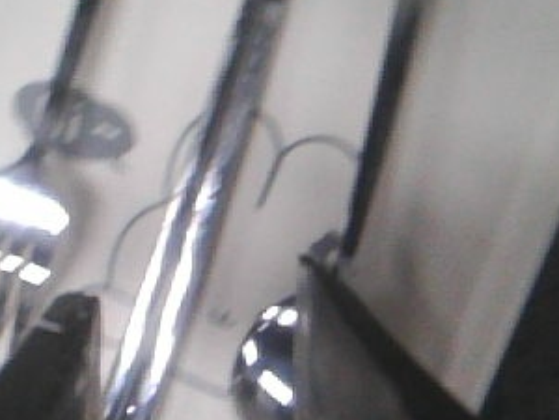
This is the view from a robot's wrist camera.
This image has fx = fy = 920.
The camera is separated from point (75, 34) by 22 cm.
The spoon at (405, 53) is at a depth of 22 cm.
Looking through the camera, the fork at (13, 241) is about 23 cm away.
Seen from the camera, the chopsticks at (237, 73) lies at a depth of 22 cm.
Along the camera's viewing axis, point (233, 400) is 23 cm out.
